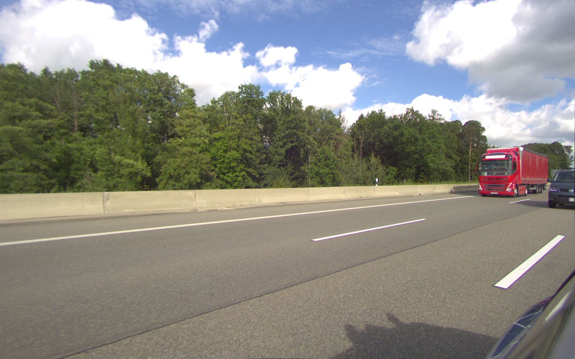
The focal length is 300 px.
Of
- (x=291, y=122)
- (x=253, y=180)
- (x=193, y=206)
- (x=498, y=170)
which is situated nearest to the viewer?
(x=193, y=206)

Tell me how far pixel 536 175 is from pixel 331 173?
96.5 feet

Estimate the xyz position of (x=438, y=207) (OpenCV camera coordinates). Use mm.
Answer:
(7810, 1504, 14956)

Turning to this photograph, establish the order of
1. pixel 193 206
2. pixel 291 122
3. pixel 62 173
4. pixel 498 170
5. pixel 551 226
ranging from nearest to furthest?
pixel 551 226
pixel 193 206
pixel 498 170
pixel 62 173
pixel 291 122

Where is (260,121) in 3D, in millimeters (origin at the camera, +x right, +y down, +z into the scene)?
(-5604, -12540, 71513)

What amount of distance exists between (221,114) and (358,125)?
41.7 metres

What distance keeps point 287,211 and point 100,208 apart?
22.8 ft

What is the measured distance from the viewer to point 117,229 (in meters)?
8.06

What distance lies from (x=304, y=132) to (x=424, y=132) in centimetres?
2664

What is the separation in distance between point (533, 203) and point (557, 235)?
39.2 feet

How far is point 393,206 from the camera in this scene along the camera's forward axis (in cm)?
1526

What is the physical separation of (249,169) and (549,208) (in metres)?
39.8

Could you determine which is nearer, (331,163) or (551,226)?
(551,226)

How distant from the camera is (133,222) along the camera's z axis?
927 centimetres

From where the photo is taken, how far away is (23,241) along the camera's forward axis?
6.61m

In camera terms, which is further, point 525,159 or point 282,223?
point 525,159

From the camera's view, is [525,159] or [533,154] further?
[533,154]

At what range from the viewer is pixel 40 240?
672 cm

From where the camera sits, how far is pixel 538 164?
28587 millimetres

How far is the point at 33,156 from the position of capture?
2931 centimetres

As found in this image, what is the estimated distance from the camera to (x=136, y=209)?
11388 mm

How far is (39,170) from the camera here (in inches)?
1313

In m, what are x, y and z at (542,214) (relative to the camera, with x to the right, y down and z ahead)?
(10.49, 1.52, 12.06)
